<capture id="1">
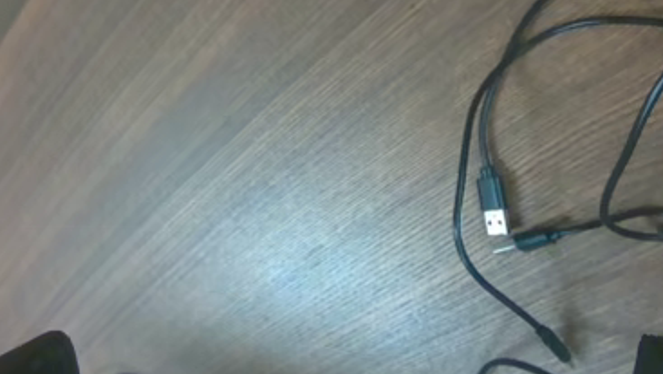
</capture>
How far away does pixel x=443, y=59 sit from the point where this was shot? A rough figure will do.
about 300 millimetres
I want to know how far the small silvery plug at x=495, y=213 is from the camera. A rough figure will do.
about 288 millimetres
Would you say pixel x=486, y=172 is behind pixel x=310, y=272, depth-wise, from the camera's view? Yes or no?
no
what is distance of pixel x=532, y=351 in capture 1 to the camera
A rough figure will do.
about 291 millimetres
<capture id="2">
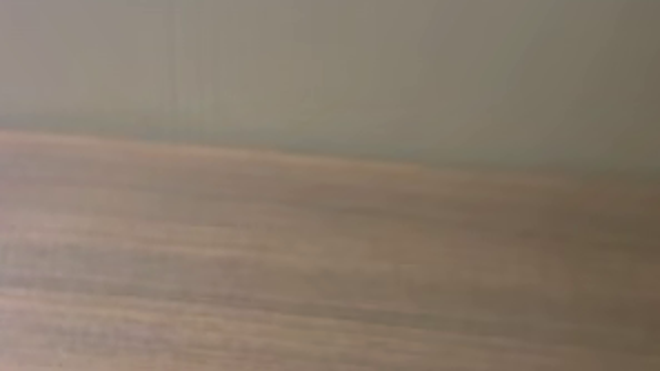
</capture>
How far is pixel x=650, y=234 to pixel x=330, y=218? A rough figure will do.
about 236 millimetres
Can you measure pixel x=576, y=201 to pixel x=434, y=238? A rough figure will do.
about 136 millimetres
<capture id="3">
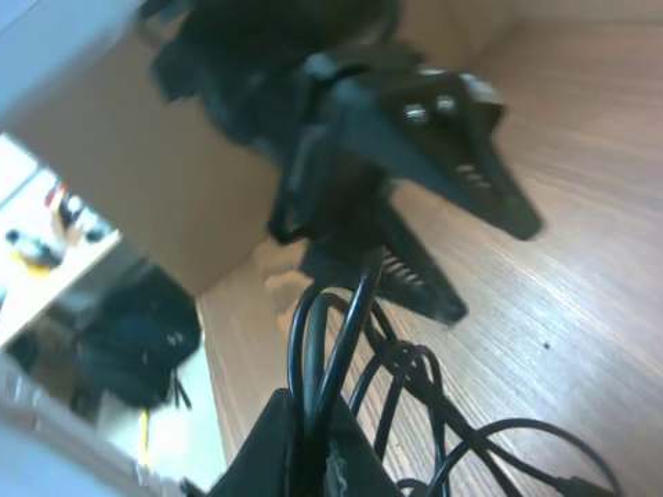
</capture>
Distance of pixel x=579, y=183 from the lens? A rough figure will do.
about 517 millimetres
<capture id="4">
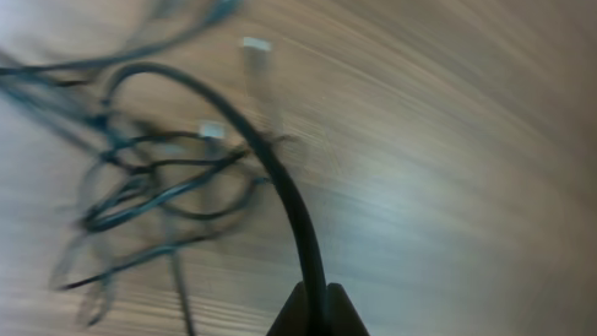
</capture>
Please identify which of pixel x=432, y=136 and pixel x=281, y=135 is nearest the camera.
pixel x=281, y=135
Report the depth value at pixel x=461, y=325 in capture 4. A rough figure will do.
about 486 millimetres
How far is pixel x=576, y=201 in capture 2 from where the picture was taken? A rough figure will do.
about 556 millimetres
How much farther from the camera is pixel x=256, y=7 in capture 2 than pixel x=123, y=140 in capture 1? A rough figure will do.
152 millimetres
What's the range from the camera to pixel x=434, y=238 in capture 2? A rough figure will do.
about 503 millimetres
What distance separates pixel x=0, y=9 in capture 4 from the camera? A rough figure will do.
about 248 millimetres
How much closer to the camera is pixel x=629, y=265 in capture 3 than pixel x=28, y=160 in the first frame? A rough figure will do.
97 millimetres
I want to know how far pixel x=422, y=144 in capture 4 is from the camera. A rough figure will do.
about 400 millimetres
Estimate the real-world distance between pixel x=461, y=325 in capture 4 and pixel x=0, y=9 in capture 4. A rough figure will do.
about 538 millimetres
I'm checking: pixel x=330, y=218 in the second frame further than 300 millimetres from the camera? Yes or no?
yes
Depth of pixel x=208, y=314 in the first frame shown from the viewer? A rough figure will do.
about 417 millimetres
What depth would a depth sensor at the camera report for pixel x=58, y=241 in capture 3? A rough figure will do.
about 1807 millimetres
